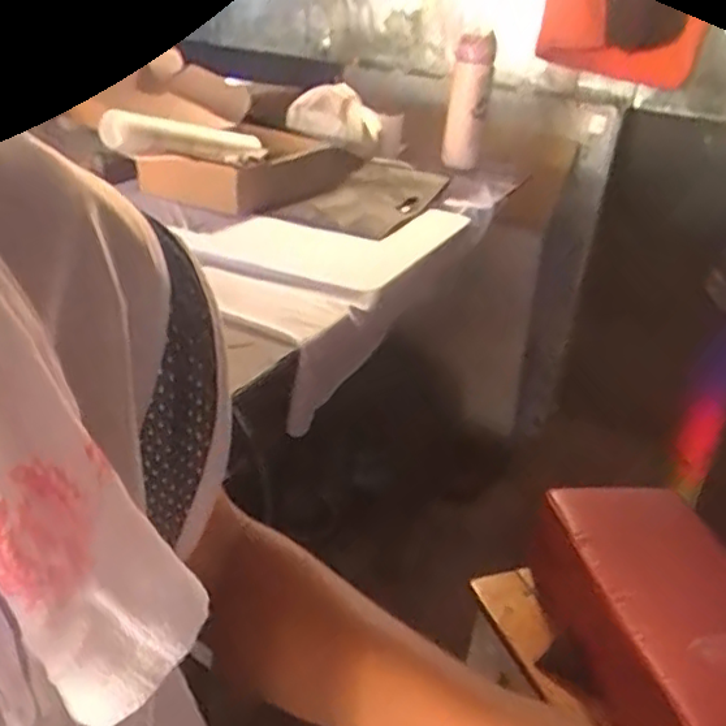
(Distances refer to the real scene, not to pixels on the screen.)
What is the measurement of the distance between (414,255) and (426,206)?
0.166 metres

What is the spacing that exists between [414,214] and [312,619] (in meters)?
0.921

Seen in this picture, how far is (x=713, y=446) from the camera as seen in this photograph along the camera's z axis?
1.552 m

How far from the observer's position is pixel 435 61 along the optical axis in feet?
6.601

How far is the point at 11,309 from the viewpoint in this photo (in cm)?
21.4

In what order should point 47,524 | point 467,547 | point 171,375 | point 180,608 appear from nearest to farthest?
point 47,524
point 180,608
point 171,375
point 467,547

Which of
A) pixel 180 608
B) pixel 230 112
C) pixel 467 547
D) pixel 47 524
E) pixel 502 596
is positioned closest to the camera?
pixel 47 524

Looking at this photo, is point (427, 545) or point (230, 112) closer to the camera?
point (230, 112)

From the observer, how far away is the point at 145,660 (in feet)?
0.750

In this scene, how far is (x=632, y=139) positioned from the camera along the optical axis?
2072 millimetres

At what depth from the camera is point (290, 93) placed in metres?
1.597

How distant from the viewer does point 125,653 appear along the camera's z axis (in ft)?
0.739

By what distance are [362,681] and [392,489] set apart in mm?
1910

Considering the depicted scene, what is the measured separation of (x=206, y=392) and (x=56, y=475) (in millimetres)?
120

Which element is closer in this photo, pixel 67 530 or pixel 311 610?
pixel 67 530

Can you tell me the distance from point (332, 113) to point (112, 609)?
1.287m

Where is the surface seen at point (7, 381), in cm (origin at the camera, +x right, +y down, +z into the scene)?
(-9.7, 0.5, 20.8)

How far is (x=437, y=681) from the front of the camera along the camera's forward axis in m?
0.336

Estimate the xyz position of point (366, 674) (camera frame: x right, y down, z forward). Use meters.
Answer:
(0.002, 0.145, 0.357)

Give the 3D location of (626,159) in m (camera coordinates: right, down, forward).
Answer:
(0.733, -0.566, 2.126)

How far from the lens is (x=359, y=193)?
1264mm

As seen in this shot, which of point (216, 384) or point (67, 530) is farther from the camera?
point (216, 384)

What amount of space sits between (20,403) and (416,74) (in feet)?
6.465
